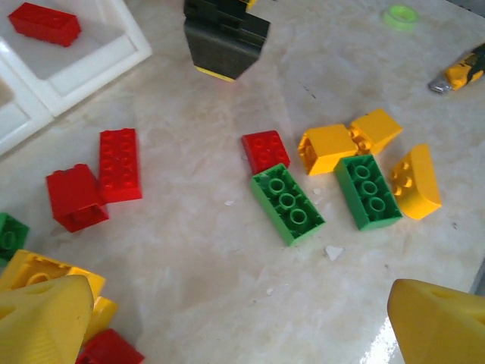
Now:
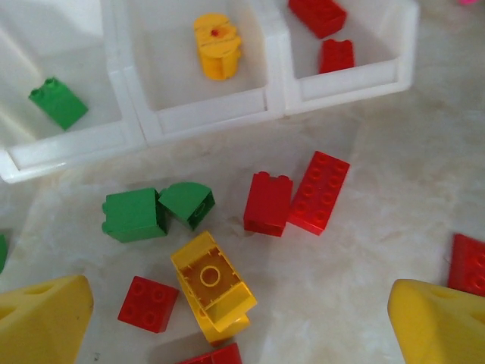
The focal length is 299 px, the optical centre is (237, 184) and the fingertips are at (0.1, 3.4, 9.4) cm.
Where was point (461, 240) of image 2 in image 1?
[246, 139]
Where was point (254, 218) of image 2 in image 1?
[65, 212]
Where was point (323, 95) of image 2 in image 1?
[80, 84]
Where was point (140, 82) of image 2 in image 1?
out of view
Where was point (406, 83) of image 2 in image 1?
[147, 48]
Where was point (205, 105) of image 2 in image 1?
out of view
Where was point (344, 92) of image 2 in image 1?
[98, 75]
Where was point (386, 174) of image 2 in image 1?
[173, 123]
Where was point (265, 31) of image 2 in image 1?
out of view
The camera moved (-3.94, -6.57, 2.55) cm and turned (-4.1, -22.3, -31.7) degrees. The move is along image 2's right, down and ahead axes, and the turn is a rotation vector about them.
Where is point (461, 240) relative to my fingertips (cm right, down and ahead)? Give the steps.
Same point in image 1: (246, 139)
Lens distortion: small
With the camera's turn undone = (246, 139) rotated by (4.1, 22.3, 31.7) degrees = (398, 159)
Shift in y = 159 - 240 = -81 px
Pixels from centre = 159 - 184 = -25 px
Depth = (focal length * move down - pixels from centre * move ahead) / shift = (299 * (-6.57) - (-25) * 2.55) / (-81) = (-1964.43 - (-63.75)) / (-81) = -1900.68 / (-81) = 23.5 cm
Right of the camera ~ 17.9 cm
Down from the camera ~ 4.5 cm
Offset = (right, down, depth) - fingertips = (17.9, 4.5, 23.5) - (0.1, 3.4, 9.4) = (17.8, 1.1, 14.1) cm
If I closed now, would that point be between the fingertips? no
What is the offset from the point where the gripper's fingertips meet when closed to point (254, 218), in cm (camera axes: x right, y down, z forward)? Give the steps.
Same point in image 1: (65, 212)
Lens distortion: small
With the camera's turn undone = (65, 212) rotated by (4.1, 22.3, 31.7) degrees = (206, 135)
Shift in y = 135 - 218 = -83 px
Pixels from centre = 135 - 184 = -49 px
Depth = (focal length * move down - pixels from centre * move ahead) / shift = (299 * (-6.57) - (-49) * 2.55) / (-83) = (-1964.43 - (-124.95)) / (-83) = -1839.48 / (-83) = 22.2 cm
Right of the camera = (x - centre x) * depth / focal length = (254 - 237) * 22.2 / 299 = 1.3 cm
Down from the camera = (y - centre y) * depth / focal length = (218 - 184) * 22.2 / 299 = 2.5 cm
Offset = (right, down, depth) - fingertips = (1.3, 2.5, 22.2) - (0.1, 3.4, 9.4) = (1.2, -0.9, 12.8) cm
If I closed now, would that point be between the fingertips? no
